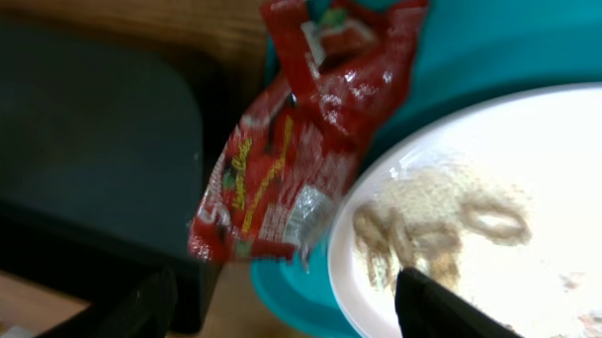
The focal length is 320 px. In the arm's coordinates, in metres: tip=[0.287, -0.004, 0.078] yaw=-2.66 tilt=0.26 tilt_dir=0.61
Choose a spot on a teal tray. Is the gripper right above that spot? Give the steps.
Teal tray: at (513, 38)
Spot straight below the gripper: (315, 190)
Gap right in the picture: about 0.067 m
Gap up in the picture: about 0.062 m
Picture right, in the arm's axes = (cos(yaw), sin(yaw)) = (cos(-2.66), sin(-2.66)) = (-0.886, -0.463)
Picture up, in the arm's axes = (-sin(yaw), cos(yaw)) = (0.463, -0.886)
Move = gap right * picture right + gap up * picture up = 0.067 * (-0.886, -0.463) + 0.062 * (0.463, -0.886) = (-0.031, -0.086) m
New position = tip + move = (0.287, -0.004) + (-0.031, -0.086) = (0.256, -0.090) m
Length of the move = sqrt((-0.031)^2 + (-0.086)^2) = 0.091 m
Lined up (within 0.02 m)? 0.091 >= 0.02, so no
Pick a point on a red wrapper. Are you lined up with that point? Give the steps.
Red wrapper: at (300, 140)
Spot straight below the gripper: (315, 190)
Gap right in the picture: about -0.008 m
Gap up in the picture: about 0.022 m
Picture right, in the arm's axes = (cos(yaw), sin(yaw)) = (cos(-2.66), sin(-2.66)) = (-0.886, -0.463)
Picture up, in the arm's axes = (-sin(yaw), cos(yaw)) = (0.463, -0.886)
Move = gap right * picture right + gap up * picture up = -0.008 * (-0.886, -0.463) + 0.022 * (0.463, -0.886) = (0.017, -0.016) m
New position = tip + move = (0.287, -0.004) + (0.017, -0.016) = (0.304, -0.020) m
Length of the move = sqrt(0.017^2 + (-0.016)^2) = 0.023 m
Lined up (within 0.02 m)? 0.023 >= 0.02, so no
